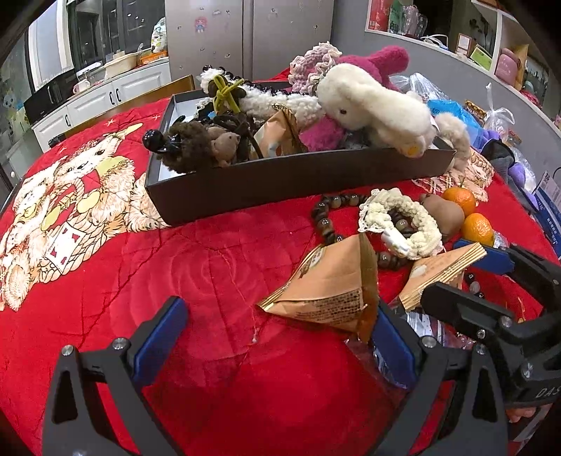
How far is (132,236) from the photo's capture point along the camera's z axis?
0.135 m

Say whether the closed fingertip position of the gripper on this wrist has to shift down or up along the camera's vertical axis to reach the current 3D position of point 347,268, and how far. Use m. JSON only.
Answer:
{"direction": "up", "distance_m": 0.021}

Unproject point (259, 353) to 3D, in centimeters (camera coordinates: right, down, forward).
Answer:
(-0.8, 6.0, 9.7)

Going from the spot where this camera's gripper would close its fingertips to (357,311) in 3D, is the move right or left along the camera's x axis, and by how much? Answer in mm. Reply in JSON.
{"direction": "right", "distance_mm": 38}

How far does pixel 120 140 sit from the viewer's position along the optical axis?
0.232 meters

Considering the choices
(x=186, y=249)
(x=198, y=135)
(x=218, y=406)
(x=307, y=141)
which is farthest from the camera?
(x=307, y=141)

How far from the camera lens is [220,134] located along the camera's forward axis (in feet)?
0.362

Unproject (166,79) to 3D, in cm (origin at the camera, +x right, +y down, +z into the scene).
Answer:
(-75.7, -108.2, 107.1)

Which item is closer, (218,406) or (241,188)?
(218,406)

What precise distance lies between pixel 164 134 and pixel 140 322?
0.105m

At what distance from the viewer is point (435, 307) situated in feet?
0.270

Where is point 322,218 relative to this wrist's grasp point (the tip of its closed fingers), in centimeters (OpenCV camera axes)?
(3.2, -4.6, 1.3)

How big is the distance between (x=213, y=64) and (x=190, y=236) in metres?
1.165

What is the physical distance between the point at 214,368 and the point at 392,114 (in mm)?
189

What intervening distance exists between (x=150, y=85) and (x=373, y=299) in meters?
1.711

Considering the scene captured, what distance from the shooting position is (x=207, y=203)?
0.139 meters

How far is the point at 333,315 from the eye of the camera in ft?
0.301

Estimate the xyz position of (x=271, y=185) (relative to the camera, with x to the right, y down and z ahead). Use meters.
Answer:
(-0.002, -0.034, 0.145)

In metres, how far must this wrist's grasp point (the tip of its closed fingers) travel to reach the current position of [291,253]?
0.026

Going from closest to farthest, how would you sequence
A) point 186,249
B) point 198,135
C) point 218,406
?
point 218,406 < point 198,135 < point 186,249

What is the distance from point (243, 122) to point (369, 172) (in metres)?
0.109

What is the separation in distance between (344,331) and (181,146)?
128mm

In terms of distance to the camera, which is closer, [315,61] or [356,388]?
[356,388]

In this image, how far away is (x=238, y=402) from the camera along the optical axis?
0.080 metres

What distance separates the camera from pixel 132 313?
0.336 feet

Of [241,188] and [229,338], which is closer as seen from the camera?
[229,338]

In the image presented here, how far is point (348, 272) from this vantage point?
86 millimetres
